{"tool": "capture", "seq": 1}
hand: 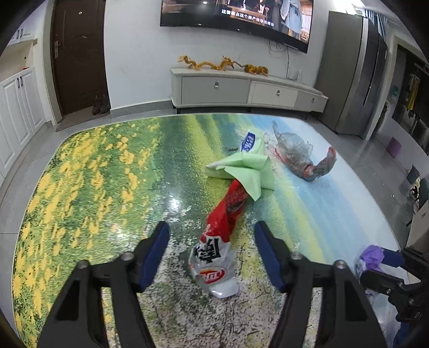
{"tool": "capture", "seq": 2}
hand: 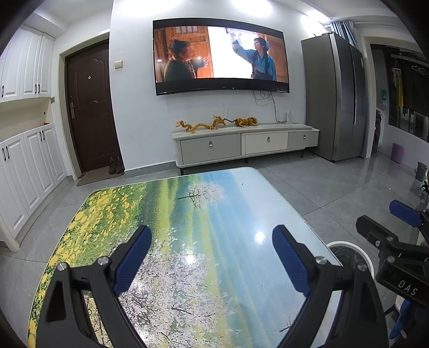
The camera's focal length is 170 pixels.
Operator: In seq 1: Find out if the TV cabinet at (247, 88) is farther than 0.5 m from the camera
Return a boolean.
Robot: true
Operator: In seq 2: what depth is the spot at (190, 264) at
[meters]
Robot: 0.237
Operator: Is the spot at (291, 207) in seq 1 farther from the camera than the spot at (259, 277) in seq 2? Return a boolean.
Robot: false
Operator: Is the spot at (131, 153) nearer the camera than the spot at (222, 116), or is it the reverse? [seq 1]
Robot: spot at (131, 153)
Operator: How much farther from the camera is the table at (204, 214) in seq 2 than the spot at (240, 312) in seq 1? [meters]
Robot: 0.255
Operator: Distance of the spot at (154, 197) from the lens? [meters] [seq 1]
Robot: 0.168
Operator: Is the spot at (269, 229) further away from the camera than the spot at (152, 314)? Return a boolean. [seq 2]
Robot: true
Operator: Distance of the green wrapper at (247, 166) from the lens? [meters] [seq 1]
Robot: 0.172
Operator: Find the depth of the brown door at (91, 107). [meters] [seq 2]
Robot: 1.704
